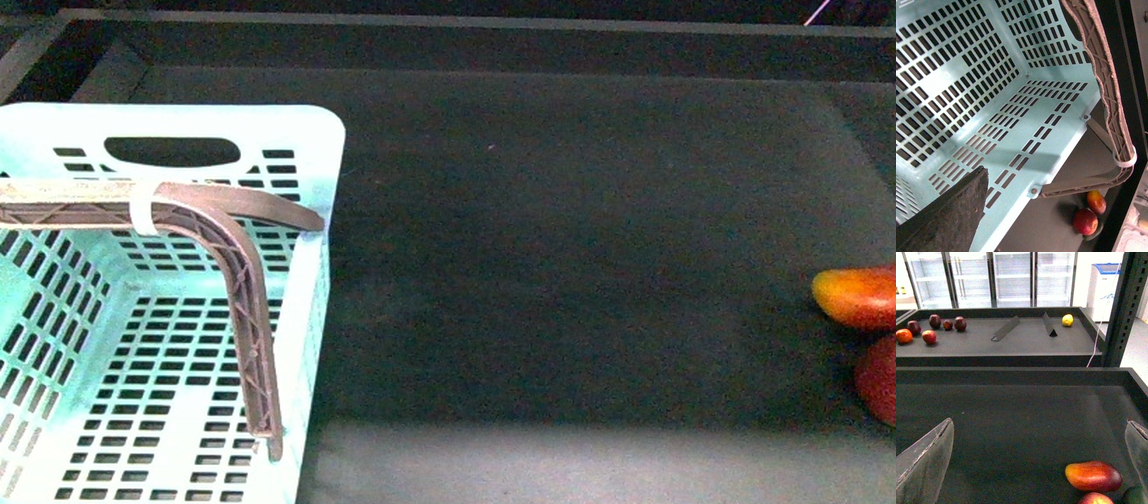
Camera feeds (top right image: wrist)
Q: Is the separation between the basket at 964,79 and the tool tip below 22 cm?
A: Nope.
